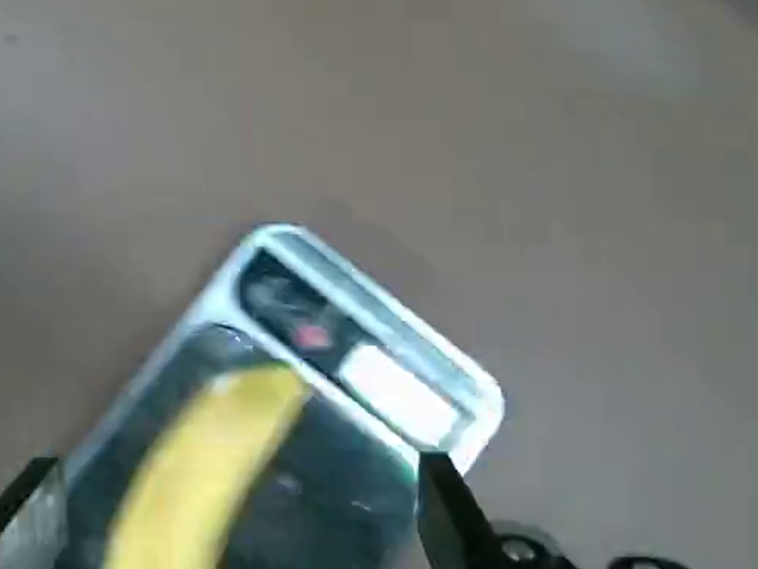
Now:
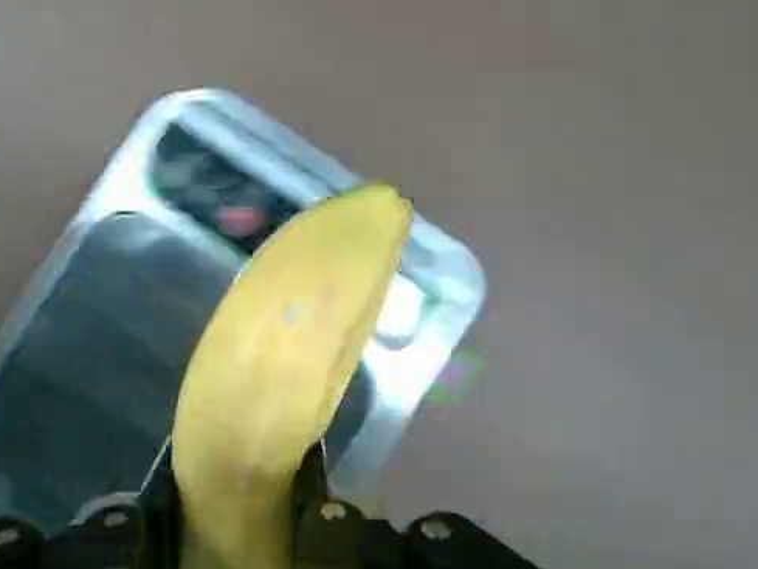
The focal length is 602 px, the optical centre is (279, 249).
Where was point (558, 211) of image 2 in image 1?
[573, 345]
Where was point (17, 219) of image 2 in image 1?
[123, 321]
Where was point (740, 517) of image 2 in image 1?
out of view
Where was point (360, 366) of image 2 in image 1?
[408, 471]
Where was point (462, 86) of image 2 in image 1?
[500, 235]
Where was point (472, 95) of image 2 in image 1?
[508, 244]
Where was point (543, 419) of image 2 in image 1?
[553, 523]
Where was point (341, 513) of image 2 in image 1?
on the gripper
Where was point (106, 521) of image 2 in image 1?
on the gripper
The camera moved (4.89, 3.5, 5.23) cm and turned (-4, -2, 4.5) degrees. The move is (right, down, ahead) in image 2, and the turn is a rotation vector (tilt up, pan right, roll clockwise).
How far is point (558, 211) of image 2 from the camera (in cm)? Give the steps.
Match in image 1: (573, 345)
Lens distortion: small
Corrected for the turn = (573, 345) rotated by (4, 2, -4.5) degrees = (602, 279)
Shift in y = 279 - 211 = 68 px
Pixels from centre = 279 - 249 = 30 px
Depth = (focal length * move down - pixels from centre * move ahead) / shift = (602 * 3.5 - 30 * 5.23) / 68 = (2107 - 156.9) / 68 = 1950.1 / 68 = 28.7 cm
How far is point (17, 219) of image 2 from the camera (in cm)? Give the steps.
Match in image 1: (123, 321)
Lens distortion: small
Corrected for the turn = (123, 321) rotated by (4, 2, -4.5) degrees = (151, 289)
Shift in x = 151 - 17 = 134 px
Pixels from centre = 151 - 279 = -128 px
Depth = (focal length * move right - pixels from centre * move ahead) / shift = (602 * 4.89 - (-128) * 5.23) / 134 = (2943.78 - (-669.44)) / 134 = 3613.22 / 134 = 27.0 cm
